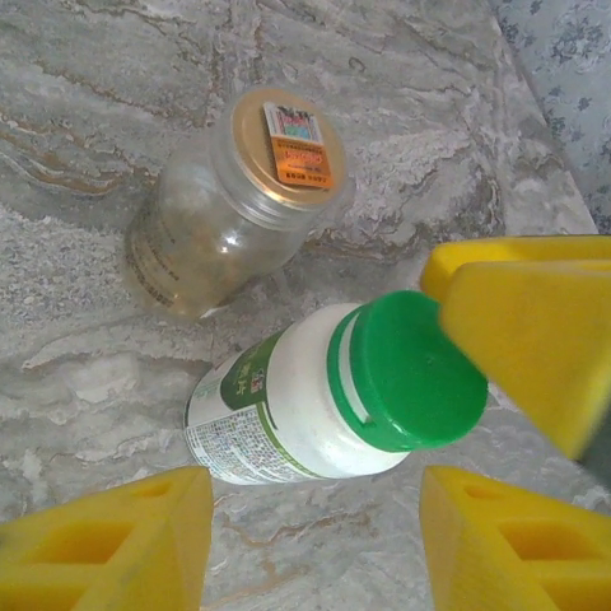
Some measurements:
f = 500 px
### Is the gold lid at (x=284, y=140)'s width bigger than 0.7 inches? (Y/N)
Y

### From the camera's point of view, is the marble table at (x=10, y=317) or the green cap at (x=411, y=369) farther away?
the marble table

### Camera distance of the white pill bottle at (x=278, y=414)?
5.3 inches

